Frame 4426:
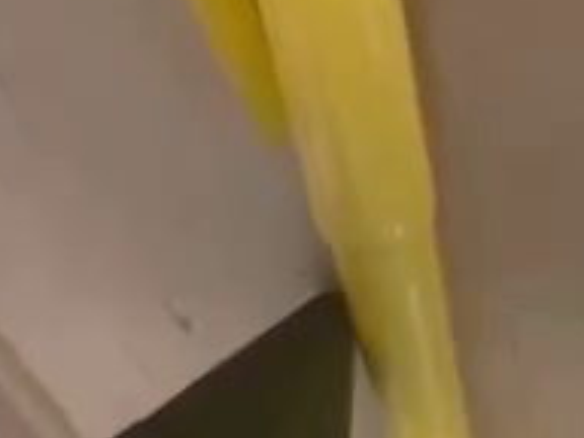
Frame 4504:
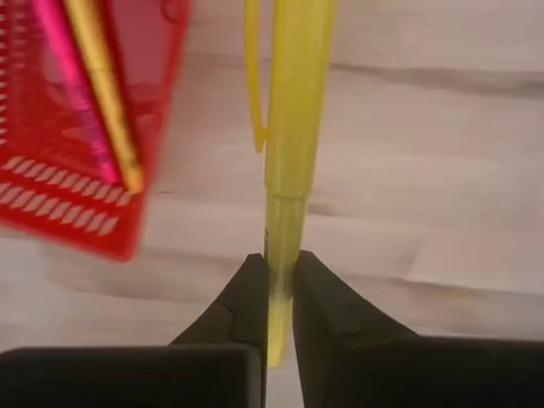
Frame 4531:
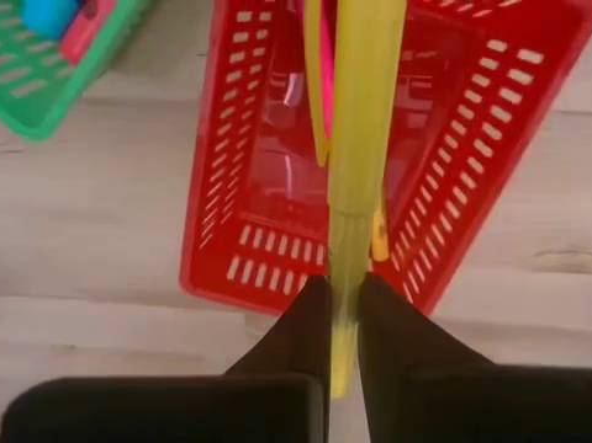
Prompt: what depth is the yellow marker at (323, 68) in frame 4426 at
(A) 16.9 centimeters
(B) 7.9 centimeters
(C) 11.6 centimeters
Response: B

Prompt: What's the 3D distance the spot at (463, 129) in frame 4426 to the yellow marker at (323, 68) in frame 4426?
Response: 1.6 centimeters

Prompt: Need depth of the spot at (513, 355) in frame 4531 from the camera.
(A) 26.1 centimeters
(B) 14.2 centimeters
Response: A

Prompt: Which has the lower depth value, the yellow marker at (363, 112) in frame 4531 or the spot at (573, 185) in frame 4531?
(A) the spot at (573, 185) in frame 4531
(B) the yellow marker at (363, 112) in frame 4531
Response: B

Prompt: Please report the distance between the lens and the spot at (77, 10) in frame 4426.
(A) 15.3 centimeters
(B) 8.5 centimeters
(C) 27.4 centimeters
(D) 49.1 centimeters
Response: B

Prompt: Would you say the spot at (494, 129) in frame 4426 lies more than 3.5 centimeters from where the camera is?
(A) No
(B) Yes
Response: B

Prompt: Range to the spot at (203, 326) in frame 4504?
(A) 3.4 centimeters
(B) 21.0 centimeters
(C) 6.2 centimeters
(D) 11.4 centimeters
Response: C

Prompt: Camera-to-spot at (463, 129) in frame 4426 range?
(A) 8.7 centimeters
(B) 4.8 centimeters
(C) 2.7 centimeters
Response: A

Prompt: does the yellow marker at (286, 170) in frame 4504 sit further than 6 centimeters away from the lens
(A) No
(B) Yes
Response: B

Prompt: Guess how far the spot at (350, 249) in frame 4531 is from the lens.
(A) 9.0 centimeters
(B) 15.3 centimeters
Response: A

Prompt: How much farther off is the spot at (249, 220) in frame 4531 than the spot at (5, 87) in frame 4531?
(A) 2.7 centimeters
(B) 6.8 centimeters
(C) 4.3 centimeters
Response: B

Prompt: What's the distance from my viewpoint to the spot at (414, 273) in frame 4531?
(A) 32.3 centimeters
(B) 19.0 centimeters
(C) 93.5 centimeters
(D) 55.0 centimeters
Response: B

